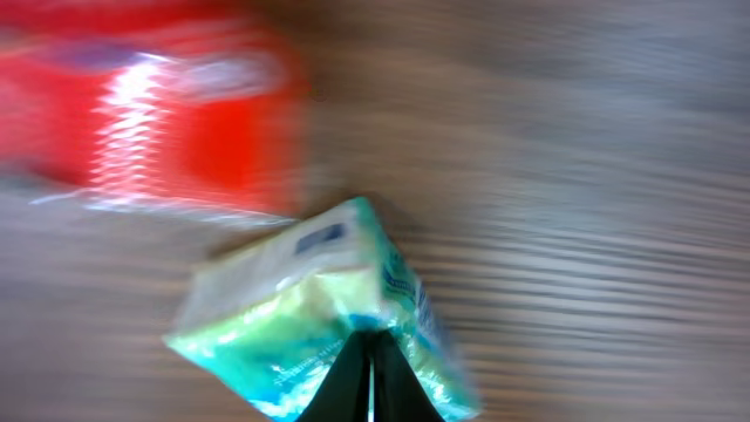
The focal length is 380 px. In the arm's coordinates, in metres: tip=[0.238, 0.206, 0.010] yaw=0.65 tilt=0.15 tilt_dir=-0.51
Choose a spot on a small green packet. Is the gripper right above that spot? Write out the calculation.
Small green packet: pixel (321, 283)
Where the gripper would land: (367, 289)
Error right in the image: about -0.011 m
Error up in the image: about 0.018 m
Image right, in the arm's axes = (cos(yaw), sin(yaw)) = (cos(0.65), sin(0.65)) = (0.796, 0.605)
Image up, in the arm's axes = (-sin(yaw), cos(yaw)) = (-0.605, 0.796)
Move = error right * image right + error up * image up = -0.011 * (0.796, 0.605) + 0.018 * (-0.605, 0.796) = (-0.020, 0.008) m
Target = tip + move = (0.238, 0.206) + (-0.020, 0.008) = (0.218, 0.214) m
Length of the move = sqrt((-0.020)^2 + 0.008^2) = 0.022 m
Lined up (within 0.02 m)? 0.022 >= 0.02, so no
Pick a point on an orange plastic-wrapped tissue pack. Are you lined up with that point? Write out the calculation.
Orange plastic-wrapped tissue pack: pixel (152, 87)
Where the gripper would land: (367, 289)
Error right in the image: about -0.042 m
Error up in the image: about 0.061 m
Image right, in the arm's axes = (cos(yaw), sin(yaw)) = (cos(0.65), sin(0.65)) = (0.796, 0.605)
Image up, in the arm's axes = (-sin(yaw), cos(yaw)) = (-0.605, 0.796)
Move = error right * image right + error up * image up = -0.042 * (0.796, 0.605) + 0.061 * (-0.605, 0.796) = (-0.070, 0.023) m
Target = tip + move = (0.238, 0.206) + (-0.070, 0.023) = (0.168, 0.229) m
Length of the move = sqrt((-0.070)^2 + 0.023^2) = 0.074 m
Lined up (within 0.02 m)? 0.074 >= 0.02, so no
